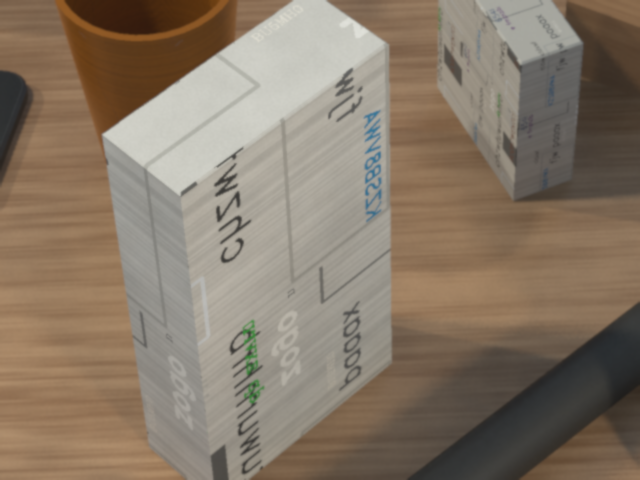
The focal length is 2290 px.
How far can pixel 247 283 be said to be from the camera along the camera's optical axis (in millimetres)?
768

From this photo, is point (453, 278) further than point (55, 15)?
No

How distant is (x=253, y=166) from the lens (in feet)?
2.392

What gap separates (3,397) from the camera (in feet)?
2.877

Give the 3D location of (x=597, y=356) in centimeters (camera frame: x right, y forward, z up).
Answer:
(10.3, 85.0, -4.3)

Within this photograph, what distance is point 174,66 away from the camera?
867 mm

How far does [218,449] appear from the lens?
2.685 feet

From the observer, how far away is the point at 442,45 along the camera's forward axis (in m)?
0.949

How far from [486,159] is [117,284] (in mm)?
162

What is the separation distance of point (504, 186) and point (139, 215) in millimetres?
237

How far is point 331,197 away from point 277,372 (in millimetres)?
77

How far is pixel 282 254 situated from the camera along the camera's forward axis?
774 mm

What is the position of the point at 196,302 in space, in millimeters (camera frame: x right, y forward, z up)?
(-40, 750, -20)

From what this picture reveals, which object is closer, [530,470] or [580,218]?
[530,470]

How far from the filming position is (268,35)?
751 millimetres

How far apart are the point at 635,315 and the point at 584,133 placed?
11.9 cm

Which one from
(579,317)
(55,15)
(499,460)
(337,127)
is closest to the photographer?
(337,127)
